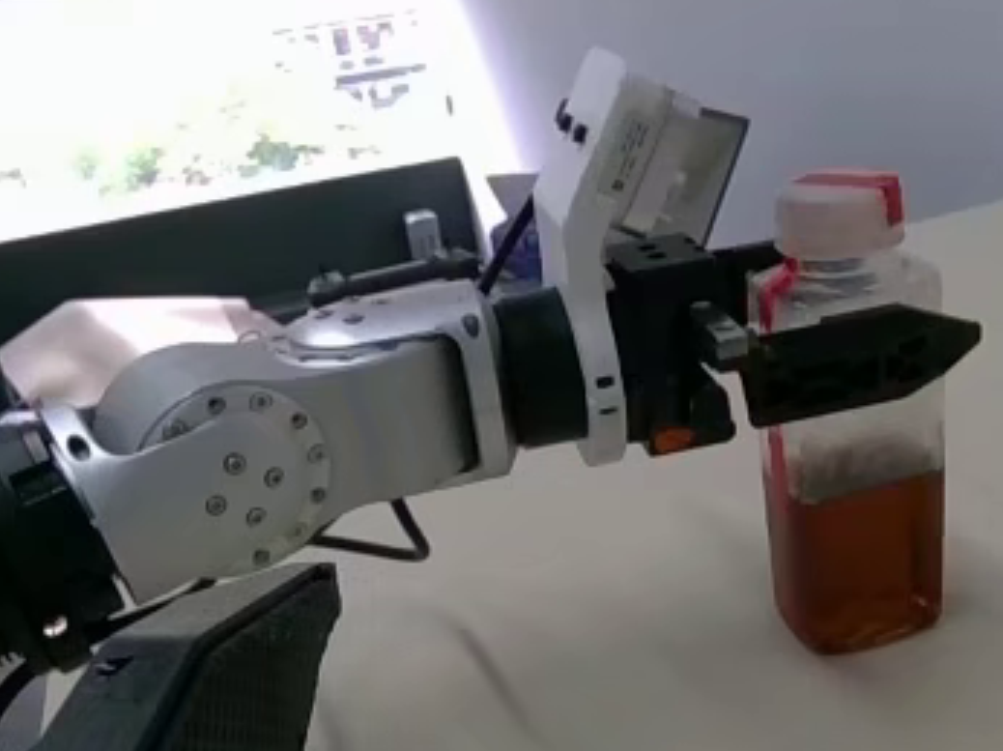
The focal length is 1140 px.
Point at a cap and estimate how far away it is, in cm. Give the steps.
Location: (830, 213)
Opposite edges: (778, 216), (902, 216)
Size in pixels = 902 - 778 = 124 px
Physical size ≈ 3.7 cm
Distance from the camera = focal length × physical size / size in pixels = 1140 × 3.7 / 124 = 34.0 cm
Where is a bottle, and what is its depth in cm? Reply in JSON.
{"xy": [847, 476], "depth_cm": 37.1}
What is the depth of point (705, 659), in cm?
39.8
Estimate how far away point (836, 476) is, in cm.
37.1
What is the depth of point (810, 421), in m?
0.36
